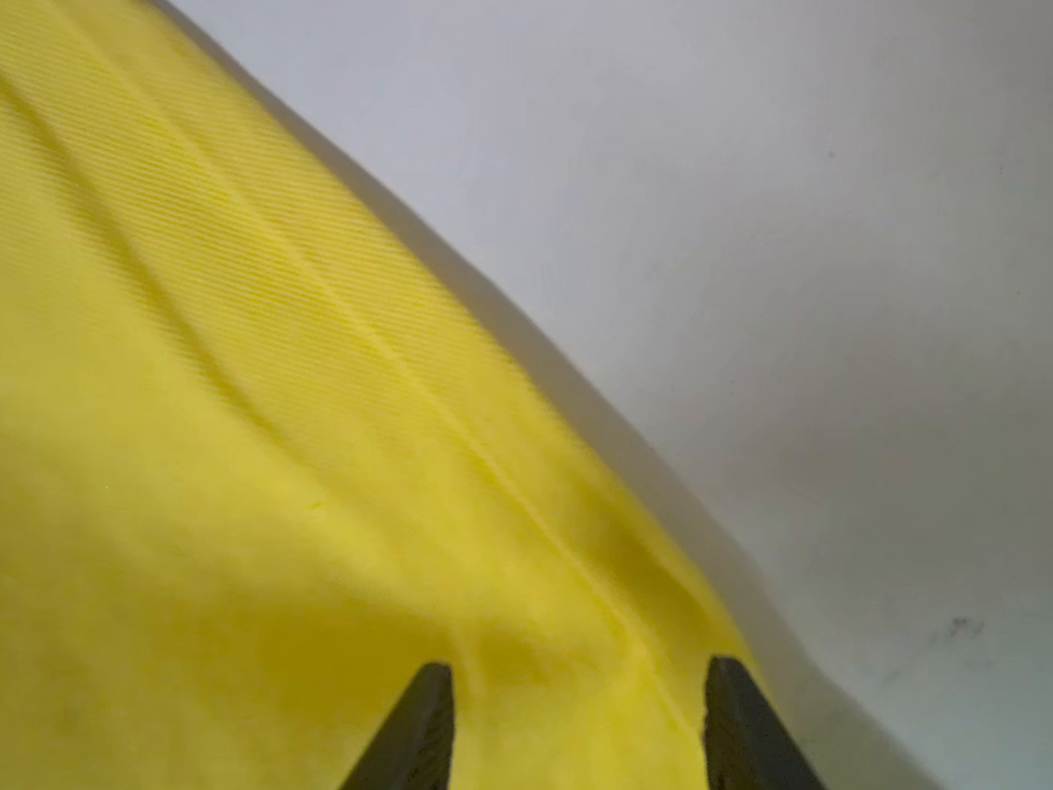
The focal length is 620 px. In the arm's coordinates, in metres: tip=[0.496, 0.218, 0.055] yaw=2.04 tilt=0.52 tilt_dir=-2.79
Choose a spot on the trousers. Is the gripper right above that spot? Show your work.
Trousers: pixel (49, 379)
Going straight down, the gripper lands at: (555, 611)
Error right in the image ≈ -0.102 m
Error up in the image ≈ 0.046 m
Image right, in the arm's axes = (cos(yaw), sin(yaw)) = (cos(2.04), sin(2.04)) = (-0.452, 0.892)
Image up, in the arm's axes = (-sin(yaw), cos(yaw)) = (-0.892, -0.452)
Move = error right × image right + error up × image up = -0.102 × (-0.452, 0.892) + 0.046 × (-0.892, -0.452) = (0.005, -0.112) m
New position = tip + move = (0.496, 0.218) + (0.005, -0.112) = (0.501, 0.106) m
Length of the move = √(0.005² + (-0.112)²) = 0.112 m
Lined up (within 0.02 m)? 0.112 ≥ 0.02, so no
